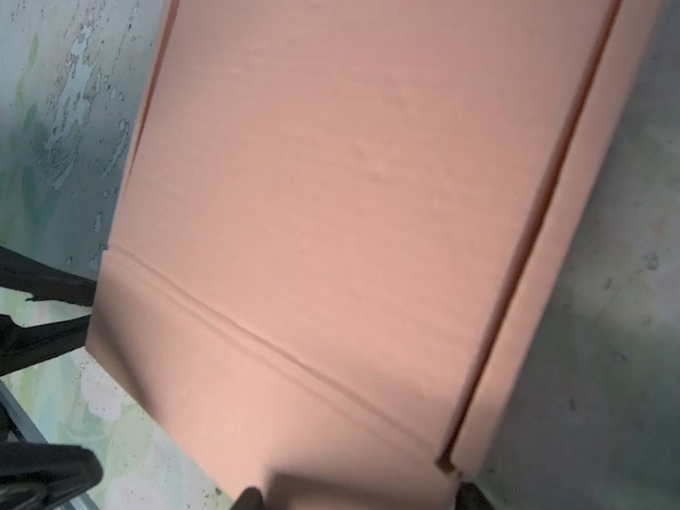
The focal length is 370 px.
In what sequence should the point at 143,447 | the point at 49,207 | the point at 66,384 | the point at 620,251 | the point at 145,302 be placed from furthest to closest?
the point at 49,207 → the point at 66,384 → the point at 143,447 → the point at 145,302 → the point at 620,251

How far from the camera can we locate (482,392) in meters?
0.07

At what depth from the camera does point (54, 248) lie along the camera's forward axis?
0.924 ft

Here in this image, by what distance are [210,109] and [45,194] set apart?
24.9cm

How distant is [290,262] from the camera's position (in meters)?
0.10

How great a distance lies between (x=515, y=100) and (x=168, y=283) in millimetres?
110

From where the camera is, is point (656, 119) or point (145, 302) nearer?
point (656, 119)

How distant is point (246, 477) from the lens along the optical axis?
9.8 cm

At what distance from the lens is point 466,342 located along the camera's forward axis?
72 mm

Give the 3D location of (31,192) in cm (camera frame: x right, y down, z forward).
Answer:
(-24.3, -4.5, 31.3)

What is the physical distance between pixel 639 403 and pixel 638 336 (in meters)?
0.02

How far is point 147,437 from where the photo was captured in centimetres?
19.7

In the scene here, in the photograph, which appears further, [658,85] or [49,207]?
[49,207]

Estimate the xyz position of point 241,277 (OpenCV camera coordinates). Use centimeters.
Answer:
(-2.8, 0.6, 10.8)

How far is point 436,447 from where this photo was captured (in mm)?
72

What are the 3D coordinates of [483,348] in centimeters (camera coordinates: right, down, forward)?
(2.8, 1.7, 7.1)

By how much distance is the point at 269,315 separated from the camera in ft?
0.33

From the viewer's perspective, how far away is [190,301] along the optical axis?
11.9 centimetres

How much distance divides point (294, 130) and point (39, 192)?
299mm

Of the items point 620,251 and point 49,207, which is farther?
point 49,207

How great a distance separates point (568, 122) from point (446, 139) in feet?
0.07

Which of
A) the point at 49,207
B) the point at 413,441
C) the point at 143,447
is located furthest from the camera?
the point at 49,207

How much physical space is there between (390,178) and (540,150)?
3.0 cm
